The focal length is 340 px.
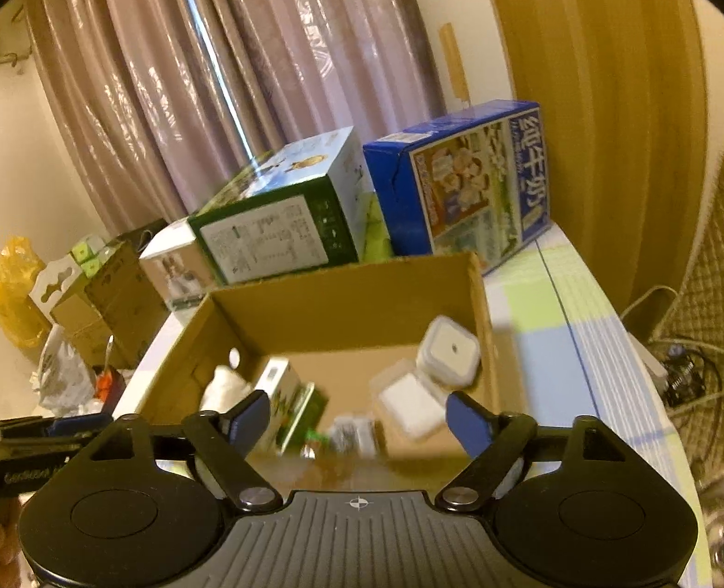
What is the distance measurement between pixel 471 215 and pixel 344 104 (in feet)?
3.314

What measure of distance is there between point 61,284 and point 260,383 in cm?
146.5

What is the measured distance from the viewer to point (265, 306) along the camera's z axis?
42.9 cm

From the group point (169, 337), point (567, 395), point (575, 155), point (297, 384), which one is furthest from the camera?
point (169, 337)

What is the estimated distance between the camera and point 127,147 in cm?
128.5

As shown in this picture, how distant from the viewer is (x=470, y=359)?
0.362 meters

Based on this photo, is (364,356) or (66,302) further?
(66,302)

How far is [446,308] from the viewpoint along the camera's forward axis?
38.3 centimetres

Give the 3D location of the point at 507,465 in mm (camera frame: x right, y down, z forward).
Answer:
(32, 37, 65)

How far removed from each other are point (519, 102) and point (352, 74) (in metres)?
0.947

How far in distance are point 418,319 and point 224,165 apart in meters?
1.328

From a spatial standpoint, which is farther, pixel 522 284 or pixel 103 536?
pixel 522 284

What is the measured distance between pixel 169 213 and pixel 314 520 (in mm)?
1747

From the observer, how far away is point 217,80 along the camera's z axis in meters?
1.139

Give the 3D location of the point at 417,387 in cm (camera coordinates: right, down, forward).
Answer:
(6.3, 10.5, 38.0)

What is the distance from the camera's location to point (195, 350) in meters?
0.389

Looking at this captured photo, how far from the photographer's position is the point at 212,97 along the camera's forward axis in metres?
1.184

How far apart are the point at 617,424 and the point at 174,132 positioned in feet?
5.663

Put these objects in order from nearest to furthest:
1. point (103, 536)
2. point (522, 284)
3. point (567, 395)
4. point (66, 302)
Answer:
1. point (103, 536)
2. point (567, 395)
3. point (522, 284)
4. point (66, 302)

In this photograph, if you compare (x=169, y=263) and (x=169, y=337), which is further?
(x=169, y=337)

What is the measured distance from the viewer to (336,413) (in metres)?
0.389

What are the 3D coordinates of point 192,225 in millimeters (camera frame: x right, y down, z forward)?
(-220, -92, 411)

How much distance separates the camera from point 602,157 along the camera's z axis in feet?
1.654
